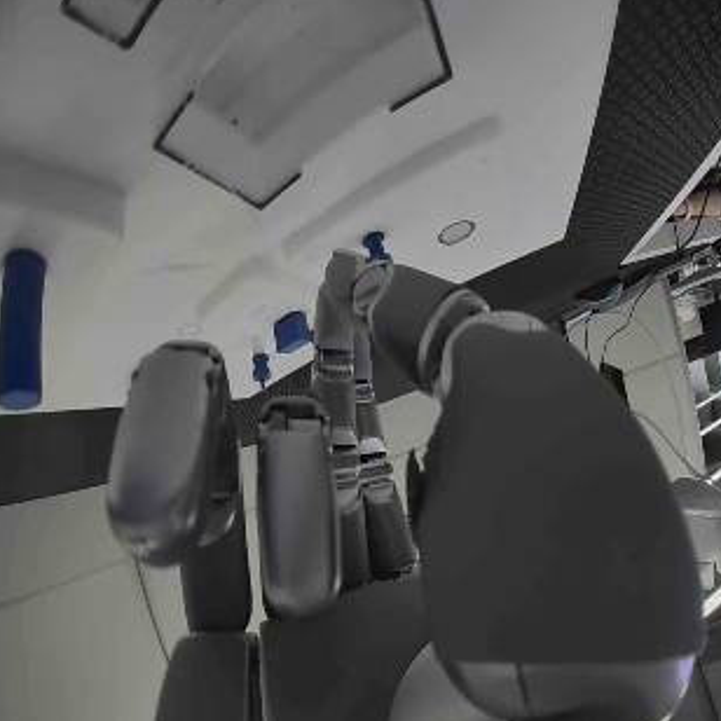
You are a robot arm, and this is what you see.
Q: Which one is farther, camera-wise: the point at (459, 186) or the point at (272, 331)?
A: The point at (272, 331).
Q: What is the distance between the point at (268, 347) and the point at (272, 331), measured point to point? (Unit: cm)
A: Approx. 3.1 cm.
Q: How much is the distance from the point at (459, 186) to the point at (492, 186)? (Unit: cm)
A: Approx. 2.1 cm.
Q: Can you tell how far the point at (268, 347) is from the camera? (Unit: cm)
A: Approx. 25.9 cm.
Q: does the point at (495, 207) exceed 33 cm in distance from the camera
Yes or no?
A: No.
